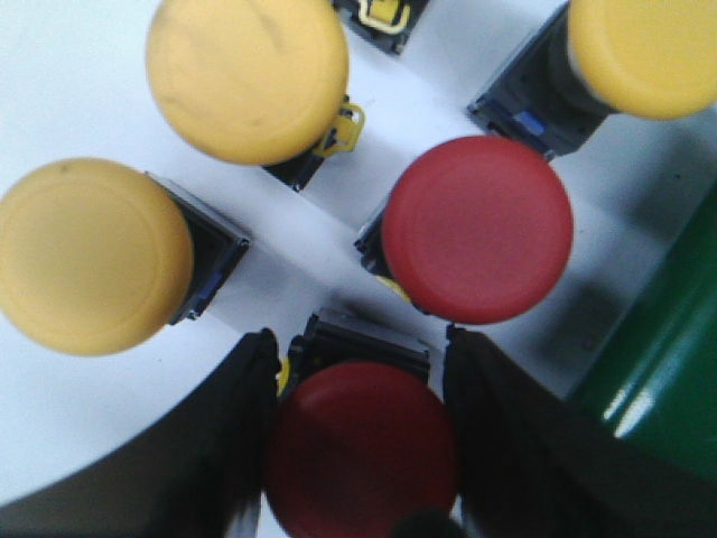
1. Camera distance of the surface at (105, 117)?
The camera is separated from the surface at (105, 117) by 17.5 centimeters.
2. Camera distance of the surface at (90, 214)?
The camera is separated from the surface at (90, 214) by 10.3 centimeters.
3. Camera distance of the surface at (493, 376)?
The camera is separated from the surface at (493, 376) by 10.0 centimeters.
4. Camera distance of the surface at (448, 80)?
The camera is separated from the surface at (448, 80) by 18.2 centimeters.
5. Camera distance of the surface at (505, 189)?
The camera is separated from the surface at (505, 189) by 10.7 centimeters.
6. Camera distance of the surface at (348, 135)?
The camera is separated from the surface at (348, 135) by 14.4 centimeters.
